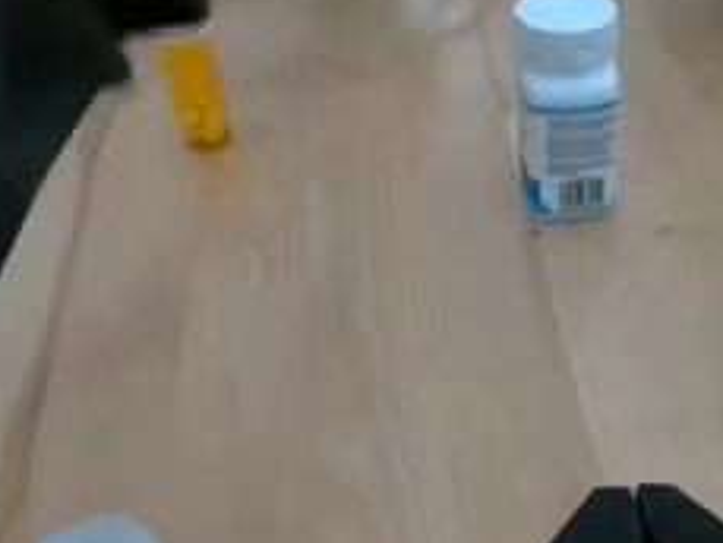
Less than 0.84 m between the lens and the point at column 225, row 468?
Yes.
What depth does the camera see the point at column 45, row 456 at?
0.360 m.
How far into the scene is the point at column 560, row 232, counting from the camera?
0.417 m.
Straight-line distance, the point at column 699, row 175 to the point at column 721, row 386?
0.127 m.
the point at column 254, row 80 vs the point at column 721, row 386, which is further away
The point at column 254, row 80.
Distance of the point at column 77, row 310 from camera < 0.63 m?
Yes.
